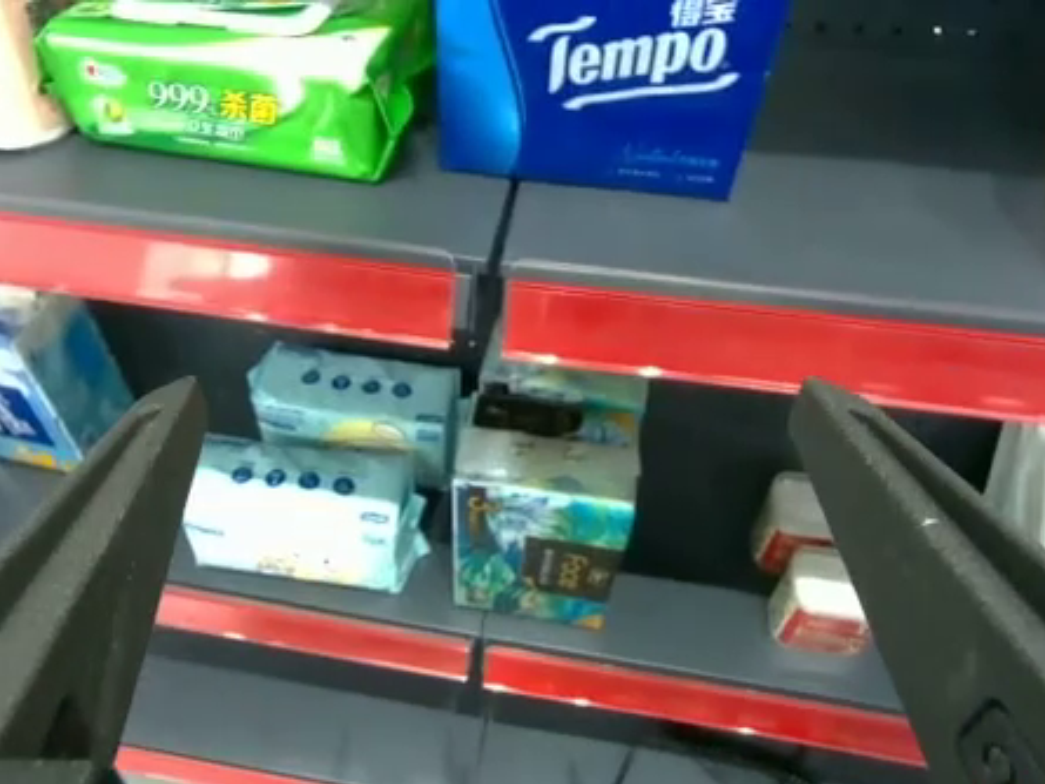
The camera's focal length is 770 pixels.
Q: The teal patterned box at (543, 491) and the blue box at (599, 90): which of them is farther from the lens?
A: The teal patterned box is the farther one.
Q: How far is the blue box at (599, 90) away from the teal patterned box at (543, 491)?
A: approx 26.4 centimeters
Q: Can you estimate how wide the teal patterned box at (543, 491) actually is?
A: 12.8 centimeters, roughly.
